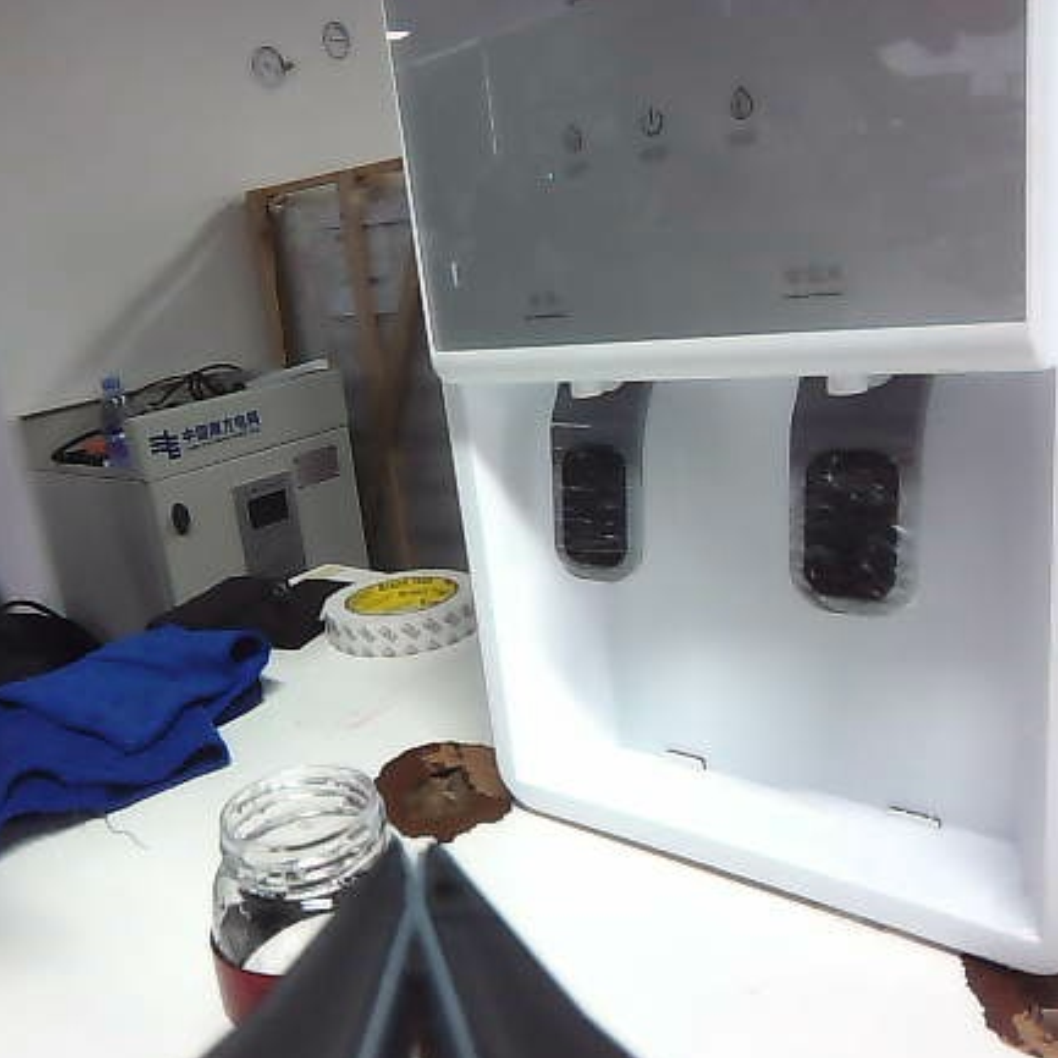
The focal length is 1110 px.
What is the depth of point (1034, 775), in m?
0.365
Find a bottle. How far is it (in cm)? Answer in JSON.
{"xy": [301, 853], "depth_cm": 28.8}
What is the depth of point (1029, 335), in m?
0.297
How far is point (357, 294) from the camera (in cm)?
208.2
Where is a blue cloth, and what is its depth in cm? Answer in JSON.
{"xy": [89, 717], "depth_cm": 67.3}
